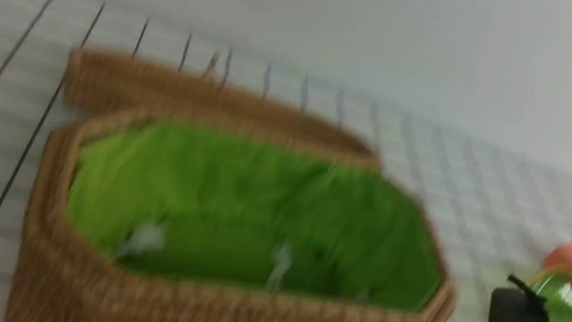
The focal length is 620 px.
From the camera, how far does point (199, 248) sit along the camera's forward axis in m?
0.482

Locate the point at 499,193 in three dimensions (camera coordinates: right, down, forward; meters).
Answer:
(0.276, 0.042, 0.781)

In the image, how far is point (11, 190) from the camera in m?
0.486

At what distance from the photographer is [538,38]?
78.7 cm

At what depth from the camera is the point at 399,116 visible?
2.698ft

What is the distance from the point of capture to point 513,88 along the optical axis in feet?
2.726

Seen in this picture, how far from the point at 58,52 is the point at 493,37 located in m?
0.514

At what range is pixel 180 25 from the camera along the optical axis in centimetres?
77.2

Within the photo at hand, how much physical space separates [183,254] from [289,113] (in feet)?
0.728

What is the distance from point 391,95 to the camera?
0.835m

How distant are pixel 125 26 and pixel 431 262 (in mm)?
457

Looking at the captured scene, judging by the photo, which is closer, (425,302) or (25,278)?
(25,278)

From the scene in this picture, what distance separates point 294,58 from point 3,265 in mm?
460

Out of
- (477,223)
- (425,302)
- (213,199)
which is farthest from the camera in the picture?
(477,223)

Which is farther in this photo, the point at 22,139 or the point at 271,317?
the point at 22,139

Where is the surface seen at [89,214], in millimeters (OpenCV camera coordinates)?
(-127, 35, 418)

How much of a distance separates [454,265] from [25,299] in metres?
0.423

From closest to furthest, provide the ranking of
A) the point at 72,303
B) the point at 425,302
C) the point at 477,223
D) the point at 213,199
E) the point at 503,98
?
1. the point at 72,303
2. the point at 425,302
3. the point at 213,199
4. the point at 477,223
5. the point at 503,98

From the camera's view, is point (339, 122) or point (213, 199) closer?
point (213, 199)

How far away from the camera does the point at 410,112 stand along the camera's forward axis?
0.848 metres

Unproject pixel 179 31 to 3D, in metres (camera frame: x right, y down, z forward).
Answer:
(-0.125, -0.153, 0.758)

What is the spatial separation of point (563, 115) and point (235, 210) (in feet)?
1.903

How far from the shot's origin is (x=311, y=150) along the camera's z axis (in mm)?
476
